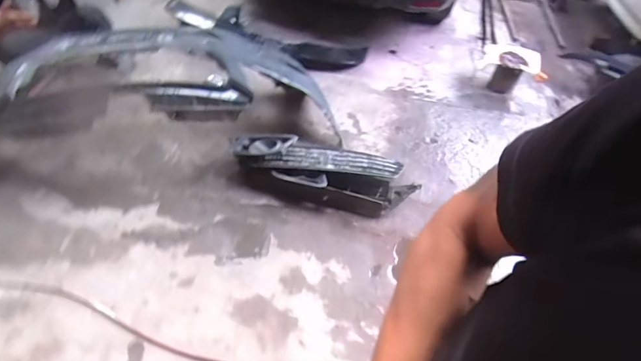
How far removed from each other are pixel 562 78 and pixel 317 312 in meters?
2.00

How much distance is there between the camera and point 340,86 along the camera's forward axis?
2.18 metres

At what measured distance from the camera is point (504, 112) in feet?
6.90

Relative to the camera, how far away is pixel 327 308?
143.5 cm

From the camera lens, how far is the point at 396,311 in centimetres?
36.5

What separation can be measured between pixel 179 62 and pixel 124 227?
3.188 feet

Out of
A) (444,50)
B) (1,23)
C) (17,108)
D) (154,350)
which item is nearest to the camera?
(154,350)

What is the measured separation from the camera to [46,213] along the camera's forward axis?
168.6 centimetres

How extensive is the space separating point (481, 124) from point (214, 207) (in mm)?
1472

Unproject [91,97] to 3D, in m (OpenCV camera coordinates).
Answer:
(-0.944, -0.341, 1.592)

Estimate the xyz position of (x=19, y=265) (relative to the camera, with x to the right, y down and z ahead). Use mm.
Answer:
(-1151, 325, 1503)

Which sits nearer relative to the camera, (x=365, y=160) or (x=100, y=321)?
(x=100, y=321)

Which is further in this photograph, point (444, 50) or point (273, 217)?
point (444, 50)

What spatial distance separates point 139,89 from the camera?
1472 millimetres

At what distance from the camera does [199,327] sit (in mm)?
1379

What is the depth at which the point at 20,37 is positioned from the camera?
1.72 m

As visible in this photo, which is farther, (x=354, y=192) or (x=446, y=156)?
(x=446, y=156)

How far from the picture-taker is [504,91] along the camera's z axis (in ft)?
7.08

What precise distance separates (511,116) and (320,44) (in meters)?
1.19

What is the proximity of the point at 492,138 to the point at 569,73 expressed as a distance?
0.80 meters

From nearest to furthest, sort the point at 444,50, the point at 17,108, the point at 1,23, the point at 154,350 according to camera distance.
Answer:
the point at 154,350
the point at 17,108
the point at 1,23
the point at 444,50

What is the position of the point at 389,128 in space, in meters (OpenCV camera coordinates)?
(0.367, -0.275, 2.006)

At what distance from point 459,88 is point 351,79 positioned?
25.24 inches
